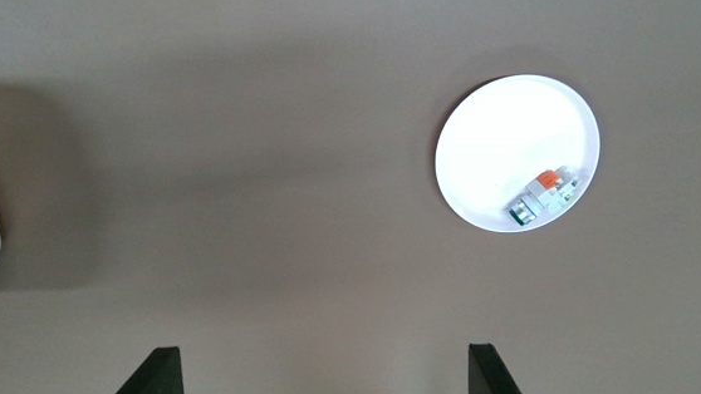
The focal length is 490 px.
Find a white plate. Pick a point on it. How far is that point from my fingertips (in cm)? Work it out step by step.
Where the fingertips would meet: pixel (325, 354), depth ≈ 16.4 cm
White plate: pixel (523, 126), depth ≈ 54.7 cm
Forward = object depth - fingertip depth = 54.7 - 16.4 = 38.3 cm
Right of the fingertips ≈ 19.8 cm
Down from the fingertips ≈ -11.8 cm
Distance = sqrt(forward^2 + right^2 + down^2) = sqrt(38.3^2 + 19.8^2 + (-11.8)^2) = 44.7 cm
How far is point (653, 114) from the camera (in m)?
0.552
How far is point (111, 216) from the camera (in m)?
0.573
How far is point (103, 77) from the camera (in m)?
0.519
